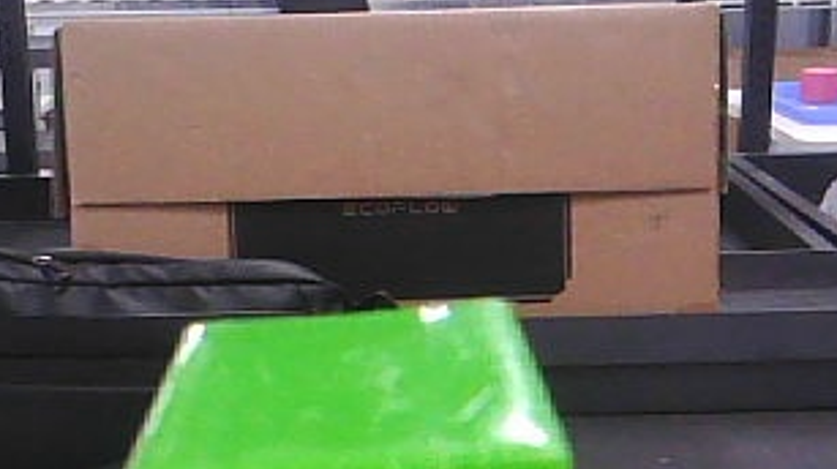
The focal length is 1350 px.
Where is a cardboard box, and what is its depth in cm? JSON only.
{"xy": [524, 156], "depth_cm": 93.1}
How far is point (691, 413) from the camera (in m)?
0.96
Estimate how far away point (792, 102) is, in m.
2.27
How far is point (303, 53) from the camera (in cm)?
91.4
